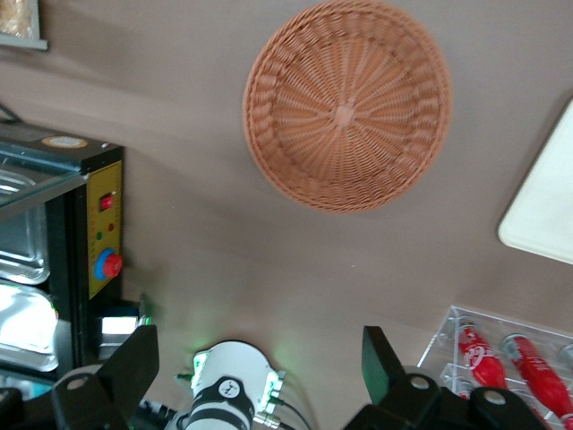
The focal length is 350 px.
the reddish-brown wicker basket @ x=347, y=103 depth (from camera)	529 millimetres
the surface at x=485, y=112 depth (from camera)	527 millimetres
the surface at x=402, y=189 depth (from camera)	528 millimetres
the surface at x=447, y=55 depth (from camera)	503 millimetres
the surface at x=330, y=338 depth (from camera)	720 millimetres
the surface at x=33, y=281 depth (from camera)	576 millimetres
